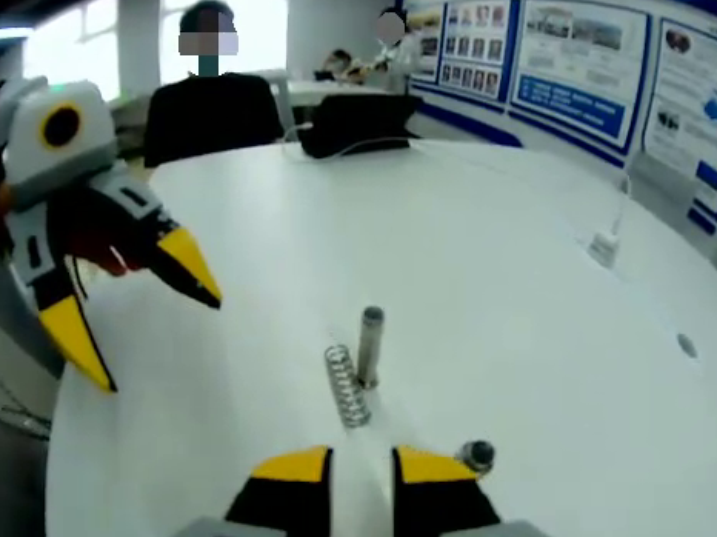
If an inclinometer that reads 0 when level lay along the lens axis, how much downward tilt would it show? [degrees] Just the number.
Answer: 36
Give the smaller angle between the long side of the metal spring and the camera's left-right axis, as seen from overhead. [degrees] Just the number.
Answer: 74
